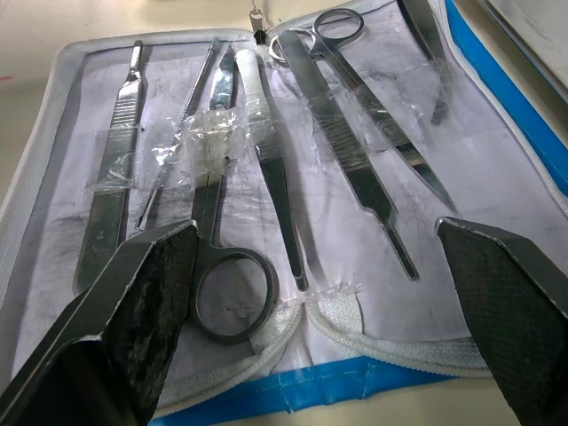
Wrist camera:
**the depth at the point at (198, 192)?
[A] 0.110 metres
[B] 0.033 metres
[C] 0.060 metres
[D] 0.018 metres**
[A] 0.110 metres

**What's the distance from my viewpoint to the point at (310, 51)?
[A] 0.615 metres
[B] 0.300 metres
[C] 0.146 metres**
[C] 0.146 metres

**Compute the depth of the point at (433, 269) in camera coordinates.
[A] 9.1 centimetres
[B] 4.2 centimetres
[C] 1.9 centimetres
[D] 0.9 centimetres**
[A] 9.1 centimetres

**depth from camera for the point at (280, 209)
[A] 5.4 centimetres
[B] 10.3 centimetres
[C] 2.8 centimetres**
[B] 10.3 centimetres

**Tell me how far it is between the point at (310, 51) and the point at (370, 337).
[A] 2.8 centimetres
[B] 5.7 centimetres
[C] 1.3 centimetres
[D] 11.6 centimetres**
[D] 11.6 centimetres

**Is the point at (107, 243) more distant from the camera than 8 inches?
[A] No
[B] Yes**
[A] No

